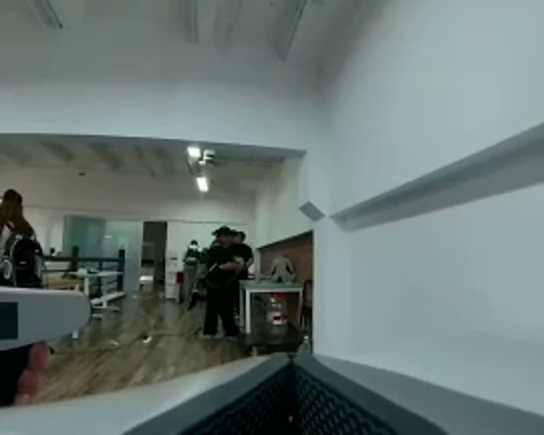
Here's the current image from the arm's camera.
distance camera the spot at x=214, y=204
5.35 meters
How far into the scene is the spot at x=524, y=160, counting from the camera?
0.88 meters
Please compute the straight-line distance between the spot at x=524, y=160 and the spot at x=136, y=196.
5.41 meters
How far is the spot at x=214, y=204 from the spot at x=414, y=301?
4.28 meters
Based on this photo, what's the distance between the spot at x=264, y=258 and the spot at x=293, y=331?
2.50 meters
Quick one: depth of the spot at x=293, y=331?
3.32 meters
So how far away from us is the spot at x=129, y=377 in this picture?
2.24 meters
